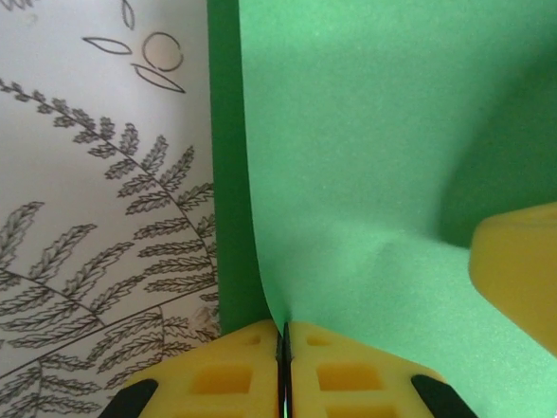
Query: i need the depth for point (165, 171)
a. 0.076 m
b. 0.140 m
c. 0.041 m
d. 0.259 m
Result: a
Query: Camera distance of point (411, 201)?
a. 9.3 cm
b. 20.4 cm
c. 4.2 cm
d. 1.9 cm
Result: a
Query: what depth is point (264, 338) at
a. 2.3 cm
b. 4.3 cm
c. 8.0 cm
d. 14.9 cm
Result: c
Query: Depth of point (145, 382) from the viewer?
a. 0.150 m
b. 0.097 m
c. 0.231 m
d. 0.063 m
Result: d
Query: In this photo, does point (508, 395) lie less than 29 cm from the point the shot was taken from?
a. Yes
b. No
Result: a
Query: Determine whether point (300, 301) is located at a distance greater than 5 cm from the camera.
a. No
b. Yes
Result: b
